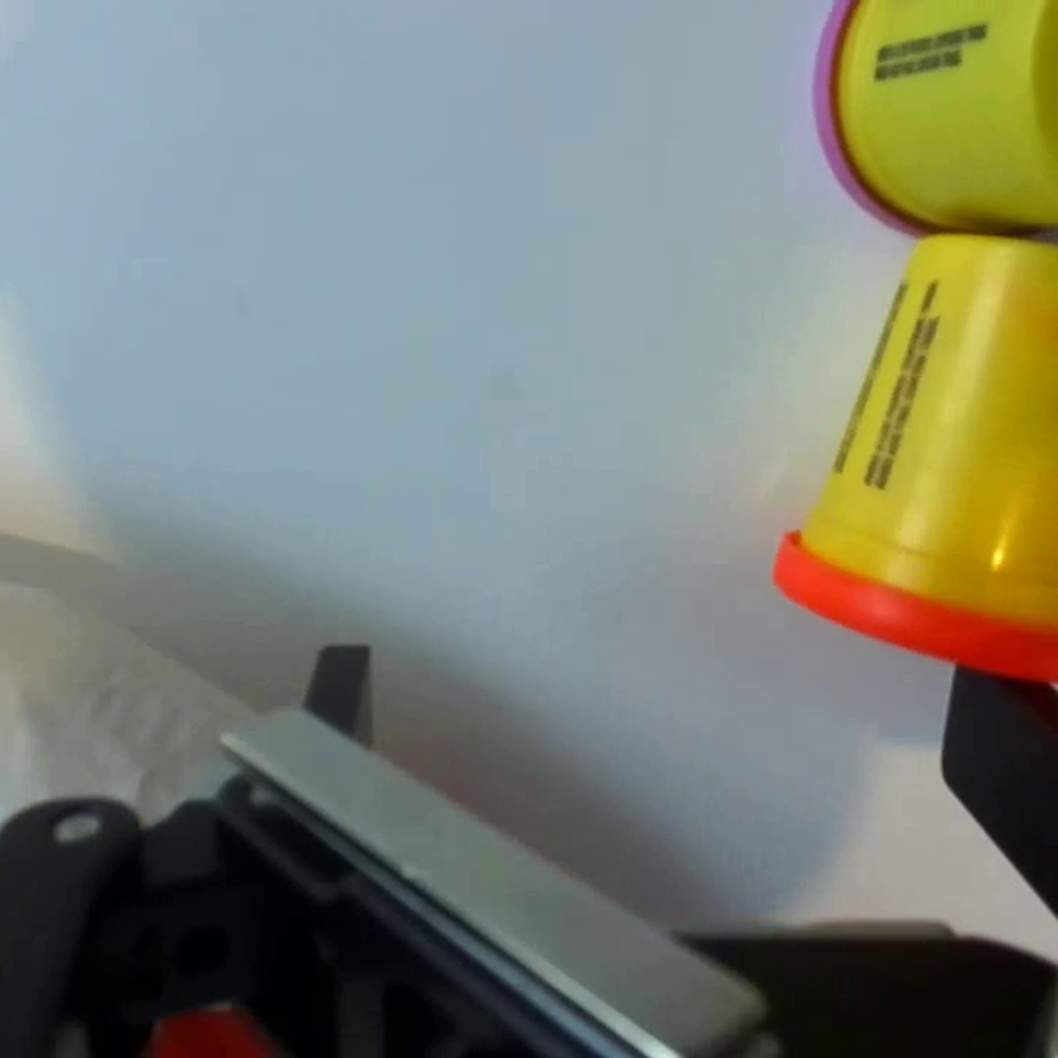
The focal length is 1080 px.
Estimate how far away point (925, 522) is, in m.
0.15
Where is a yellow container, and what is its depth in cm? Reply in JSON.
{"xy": [961, 545], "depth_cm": 14.7}
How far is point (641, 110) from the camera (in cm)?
17.0
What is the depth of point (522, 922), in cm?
8.4
